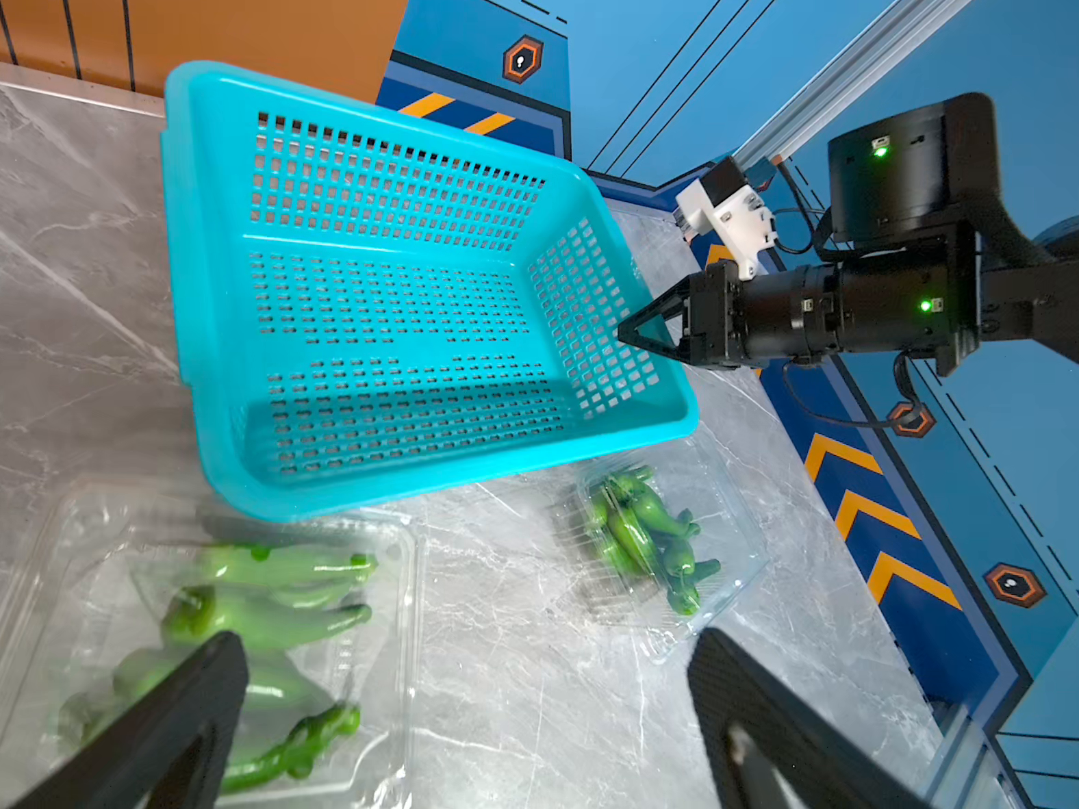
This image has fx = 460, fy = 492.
In a right-to-left scan of the image, is the glossy slender green pepper at (x=310, y=562) met after or before the midpoint?
After
If the right half of the photo were blacked out, could you still see the glossy slender green pepper at (x=310, y=562)?
Yes
